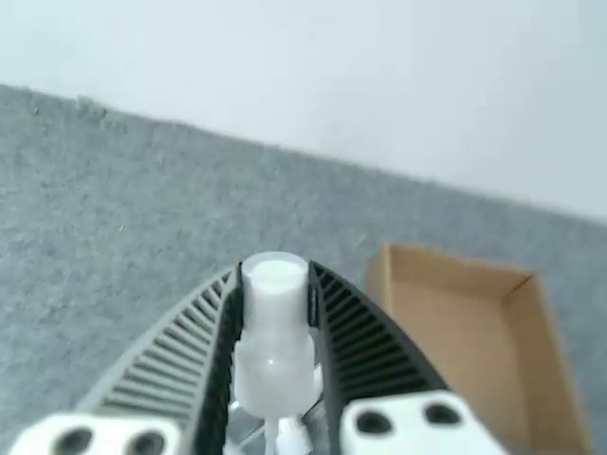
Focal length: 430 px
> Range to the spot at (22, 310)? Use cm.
33.0 cm.
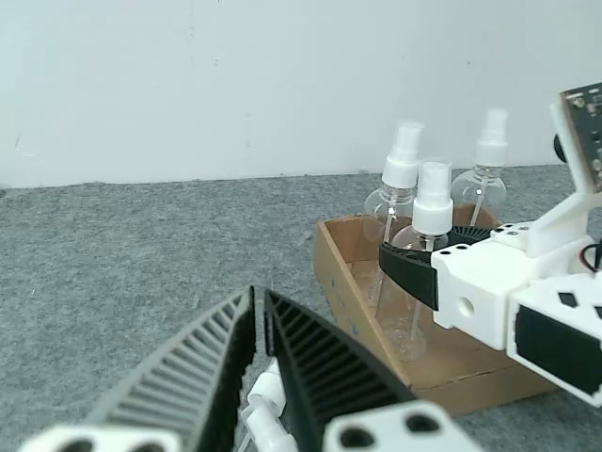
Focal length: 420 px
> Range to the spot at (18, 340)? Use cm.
30.0 cm.
